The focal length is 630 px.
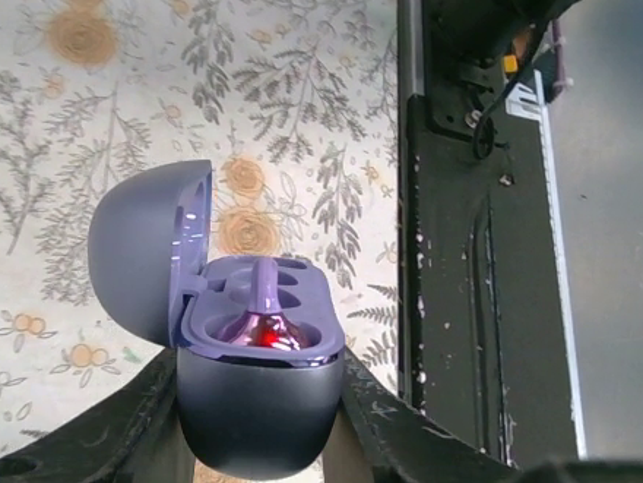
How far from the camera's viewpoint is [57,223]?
35.8 cm

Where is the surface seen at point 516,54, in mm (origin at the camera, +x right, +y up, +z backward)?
(161, 155, -546)

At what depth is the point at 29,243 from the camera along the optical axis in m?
0.347

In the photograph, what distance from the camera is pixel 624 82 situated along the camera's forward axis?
2.020 ft

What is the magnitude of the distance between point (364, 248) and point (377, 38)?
186mm

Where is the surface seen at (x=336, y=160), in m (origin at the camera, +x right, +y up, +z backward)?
(0.010, 0.057, -0.455)

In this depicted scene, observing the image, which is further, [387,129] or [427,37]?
[427,37]

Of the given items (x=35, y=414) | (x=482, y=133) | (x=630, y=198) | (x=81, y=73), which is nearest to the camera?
(x=35, y=414)

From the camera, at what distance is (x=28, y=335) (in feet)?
1.077

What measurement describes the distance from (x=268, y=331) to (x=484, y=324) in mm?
378

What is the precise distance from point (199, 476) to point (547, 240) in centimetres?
31.8

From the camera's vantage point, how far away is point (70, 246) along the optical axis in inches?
14.01

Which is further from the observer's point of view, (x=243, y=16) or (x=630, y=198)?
(x=630, y=198)

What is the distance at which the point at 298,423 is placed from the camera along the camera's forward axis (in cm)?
9.5

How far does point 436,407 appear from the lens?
16.15 inches

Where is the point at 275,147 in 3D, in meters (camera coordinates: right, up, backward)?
(-0.033, 0.065, -0.438)

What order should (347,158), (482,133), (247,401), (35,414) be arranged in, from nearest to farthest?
(247,401) → (35,414) → (347,158) → (482,133)

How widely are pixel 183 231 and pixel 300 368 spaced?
0.028 metres

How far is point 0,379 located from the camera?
1.031 ft

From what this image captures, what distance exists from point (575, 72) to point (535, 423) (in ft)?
1.077

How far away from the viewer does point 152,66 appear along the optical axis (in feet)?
1.393

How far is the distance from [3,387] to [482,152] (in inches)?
14.80

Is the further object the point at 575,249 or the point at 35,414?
the point at 575,249
